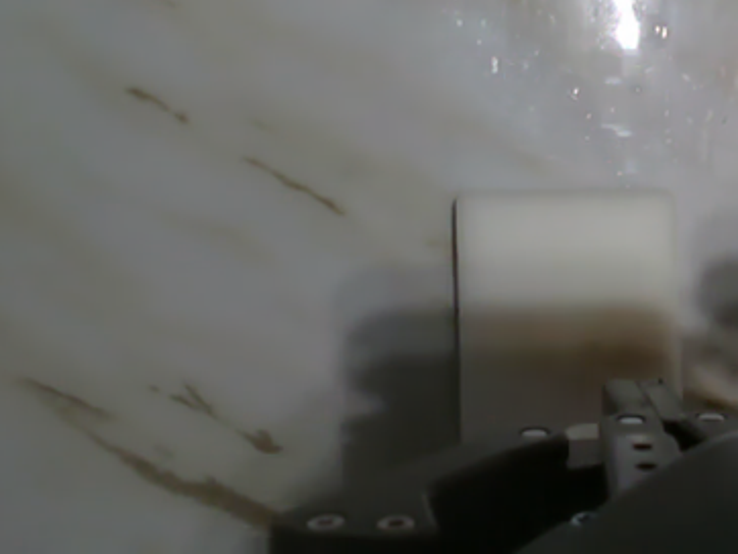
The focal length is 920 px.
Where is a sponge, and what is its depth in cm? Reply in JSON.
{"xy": [567, 257], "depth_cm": 28.1}
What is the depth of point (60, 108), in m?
0.309
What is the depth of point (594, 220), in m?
0.282
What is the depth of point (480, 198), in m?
0.285
